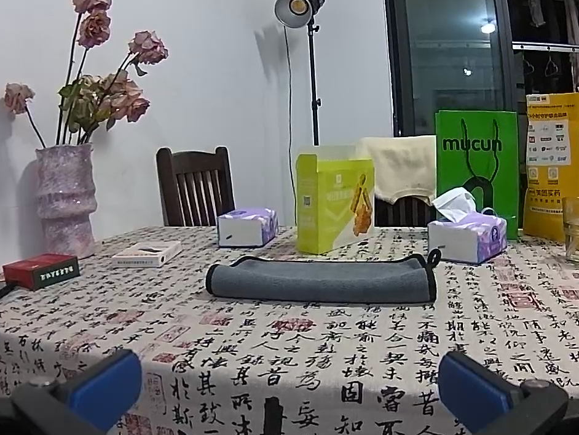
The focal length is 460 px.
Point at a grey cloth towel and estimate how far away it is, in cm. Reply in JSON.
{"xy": [404, 281], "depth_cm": 53.5}
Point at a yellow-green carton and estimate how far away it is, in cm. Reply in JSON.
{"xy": [336, 184], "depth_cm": 85.2}
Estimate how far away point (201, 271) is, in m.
0.752
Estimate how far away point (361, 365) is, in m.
0.388
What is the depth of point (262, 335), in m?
0.466
